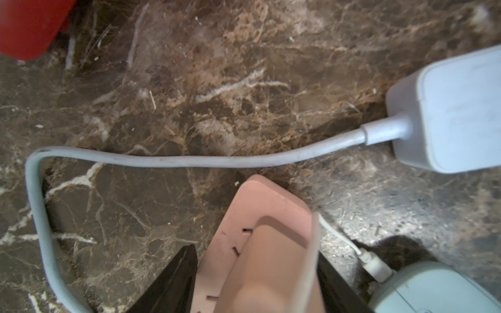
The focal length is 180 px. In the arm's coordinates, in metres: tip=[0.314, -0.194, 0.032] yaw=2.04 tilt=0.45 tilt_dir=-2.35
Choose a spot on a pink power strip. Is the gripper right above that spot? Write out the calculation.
Pink power strip: pixel (260, 211)
Where the gripper would land: (248, 255)
Error right in the picture ~ 0.007 m
Error up in the picture ~ 0.025 m
Picture right, in the arm's axes = (cos(yaw), sin(yaw)) = (cos(2.04), sin(2.04)) = (-0.452, 0.892)
Picture up, in the arm's axes = (-sin(yaw), cos(yaw)) = (-0.892, -0.452)
Move = error right * picture right + error up * picture up = 0.007 * (-0.452, 0.892) + 0.025 * (-0.892, -0.452) = (-0.025, -0.005) m
New position = tip + move = (0.314, -0.194) + (-0.025, -0.005) = (0.289, -0.199) m
Distance to move = sqrt((-0.025)**2 + (-0.005)**2) = 0.025 m
Lined up (within 0.02 m)? 0.025 >= 0.02, so no
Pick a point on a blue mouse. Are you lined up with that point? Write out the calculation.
Blue mouse: pixel (434, 289)
Where the gripper would land: (248, 255)
Error right in the picture ~ 0.088 m
Error up in the picture ~ -0.009 m
Picture right, in the arm's axes = (cos(yaw), sin(yaw)) = (cos(2.04), sin(2.04)) = (-0.452, 0.892)
Picture up, in the arm's axes = (-sin(yaw), cos(yaw)) = (-0.892, -0.452)
Move = error right * picture right + error up * picture up = 0.088 * (-0.452, 0.892) + (-0.009) * (-0.892, -0.452) = (-0.032, 0.083) m
New position = tip + move = (0.314, -0.194) + (-0.032, 0.083) = (0.282, -0.111) m
Distance to move = sqrt((-0.032)**2 + 0.083**2) = 0.089 m
Lined up (within 0.02 m)? 0.089 >= 0.02, so no
